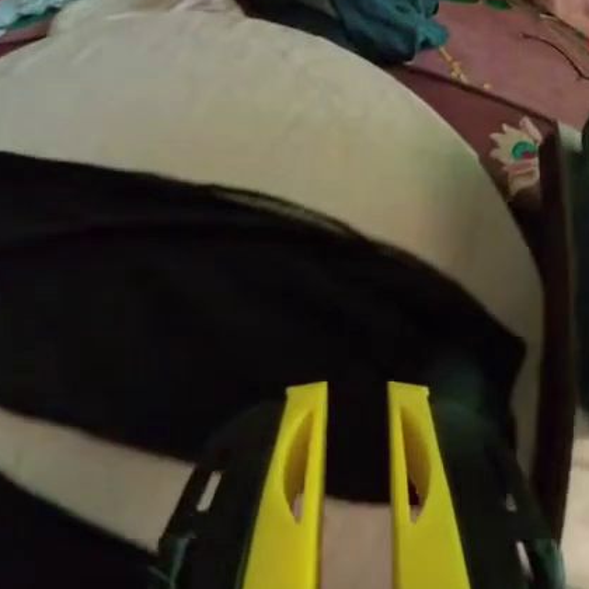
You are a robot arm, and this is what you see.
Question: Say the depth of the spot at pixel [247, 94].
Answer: 18.3 inches

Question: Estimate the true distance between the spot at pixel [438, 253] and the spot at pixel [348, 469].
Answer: 8.5 inches

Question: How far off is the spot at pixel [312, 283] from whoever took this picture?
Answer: 13.0 inches

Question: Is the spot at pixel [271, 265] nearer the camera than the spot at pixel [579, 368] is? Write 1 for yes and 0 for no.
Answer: 0

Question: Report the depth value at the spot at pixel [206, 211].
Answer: 14.4 inches

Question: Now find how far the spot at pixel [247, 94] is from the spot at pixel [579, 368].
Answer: 18.0 inches

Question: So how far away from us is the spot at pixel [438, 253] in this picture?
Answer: 14.1 inches

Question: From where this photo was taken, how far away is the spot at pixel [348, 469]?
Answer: 10.4 inches

